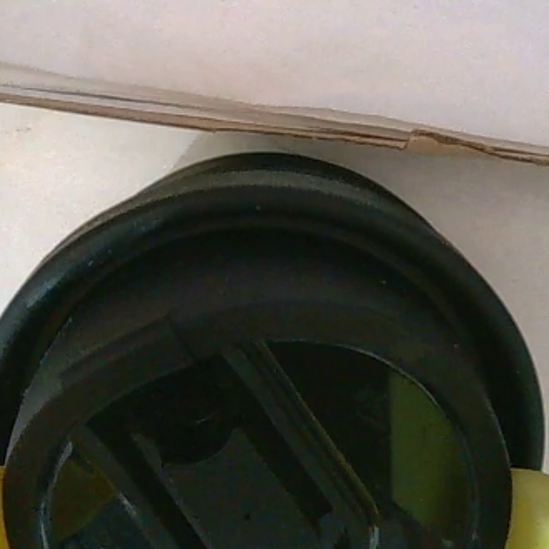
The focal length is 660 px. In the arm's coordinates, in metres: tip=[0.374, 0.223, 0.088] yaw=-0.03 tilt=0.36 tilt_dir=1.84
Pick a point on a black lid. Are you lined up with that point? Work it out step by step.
Black lid: pixel (255, 441)
Going straight down, the gripper lands at: (259, 508)
Error right in the image ≈ 0.000 m
Error up in the image ≈ 0.011 m
Image right, in the arm's axes = (cos(yaw), sin(yaw)) = (cos(-0.03), sin(-0.03)) = (1.000, -0.030)
Image up, in the arm's axes = (-sin(yaw), cos(yaw)) = (0.030, 1.000)
Move = error right × image right + error up × image up = 0.000 × (1.000, -0.030) + 0.011 × (0.030, 1.000) = (0.000, 0.011) m
Goal = tip + move = (0.374, 0.223) + (0.000, 0.011) = (0.374, 0.234) m
Distance to move = √(0.000² + 0.011²) = 0.011 m
Lined up (within 0.02 m)? 0.011 < 0.02, so yes
